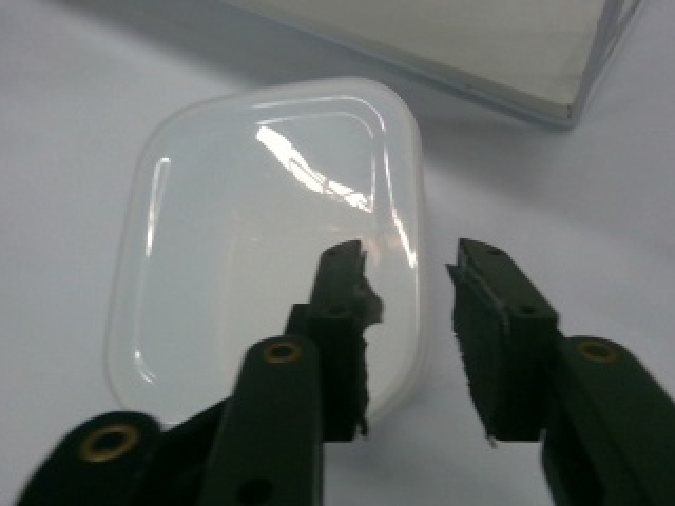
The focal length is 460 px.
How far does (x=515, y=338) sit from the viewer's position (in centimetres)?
7.3

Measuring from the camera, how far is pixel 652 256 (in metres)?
0.180

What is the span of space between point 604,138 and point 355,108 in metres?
0.120

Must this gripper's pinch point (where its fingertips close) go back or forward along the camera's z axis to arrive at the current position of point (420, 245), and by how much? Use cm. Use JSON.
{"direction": "forward", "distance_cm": 3.3}

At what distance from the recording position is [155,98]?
29.3 cm

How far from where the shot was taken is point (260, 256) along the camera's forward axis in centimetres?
15.9

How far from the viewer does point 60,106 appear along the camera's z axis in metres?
0.316

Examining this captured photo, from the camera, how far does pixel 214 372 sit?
0.151 m

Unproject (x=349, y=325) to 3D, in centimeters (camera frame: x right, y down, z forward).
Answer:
(0.2, 1.2, 7.8)

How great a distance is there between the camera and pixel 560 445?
0.066m

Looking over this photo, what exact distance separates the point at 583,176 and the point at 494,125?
48mm

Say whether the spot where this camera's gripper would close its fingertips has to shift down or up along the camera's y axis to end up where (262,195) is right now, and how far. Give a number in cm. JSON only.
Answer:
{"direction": "up", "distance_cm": 2.7}

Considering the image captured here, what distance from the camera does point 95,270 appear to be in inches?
10.42

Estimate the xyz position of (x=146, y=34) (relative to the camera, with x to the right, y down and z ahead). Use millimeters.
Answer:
(-126, -146, 313)

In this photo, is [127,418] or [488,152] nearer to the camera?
[127,418]

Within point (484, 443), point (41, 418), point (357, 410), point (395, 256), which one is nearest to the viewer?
point (357, 410)

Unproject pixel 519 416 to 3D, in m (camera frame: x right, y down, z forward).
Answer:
(0.031, 0.028, 0.077)

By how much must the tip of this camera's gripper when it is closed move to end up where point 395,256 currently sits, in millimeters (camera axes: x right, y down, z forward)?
(1, -5, 33)

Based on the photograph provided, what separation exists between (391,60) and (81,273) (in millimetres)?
208

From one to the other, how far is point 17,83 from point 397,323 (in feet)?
1.123

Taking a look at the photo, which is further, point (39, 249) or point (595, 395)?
point (39, 249)

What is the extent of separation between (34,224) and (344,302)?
10.94 inches

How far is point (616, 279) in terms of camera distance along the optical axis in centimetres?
18.1

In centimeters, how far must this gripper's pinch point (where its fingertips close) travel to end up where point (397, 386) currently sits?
3.9

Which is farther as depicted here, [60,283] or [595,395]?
[60,283]

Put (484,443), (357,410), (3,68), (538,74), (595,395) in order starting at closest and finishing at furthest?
(595,395) < (357,410) < (484,443) < (538,74) < (3,68)

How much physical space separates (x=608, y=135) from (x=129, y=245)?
8.21 inches
